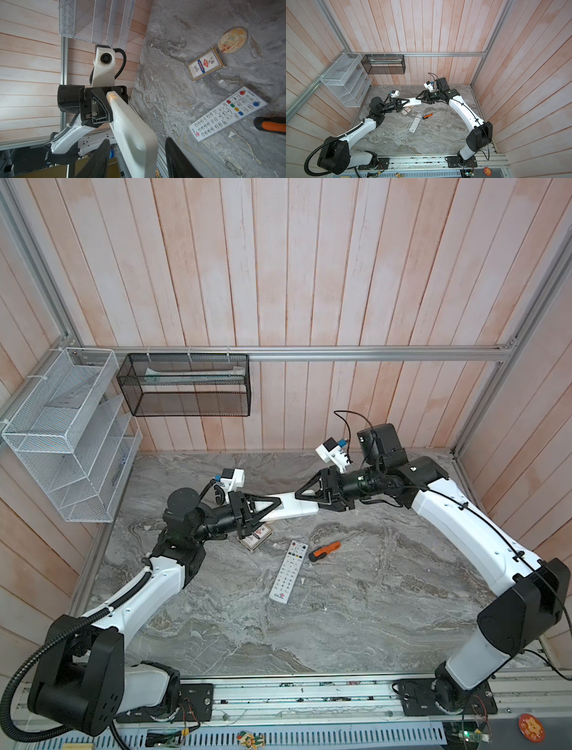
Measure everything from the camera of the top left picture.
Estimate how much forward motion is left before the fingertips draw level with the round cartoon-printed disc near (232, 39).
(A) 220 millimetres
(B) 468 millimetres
(A) 220 millimetres
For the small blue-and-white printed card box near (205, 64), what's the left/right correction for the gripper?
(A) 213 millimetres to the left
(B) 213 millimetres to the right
(B) 213 millimetres to the right
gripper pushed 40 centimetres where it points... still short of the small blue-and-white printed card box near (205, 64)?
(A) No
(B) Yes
(A) No
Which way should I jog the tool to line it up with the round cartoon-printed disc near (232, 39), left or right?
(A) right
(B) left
(A) right
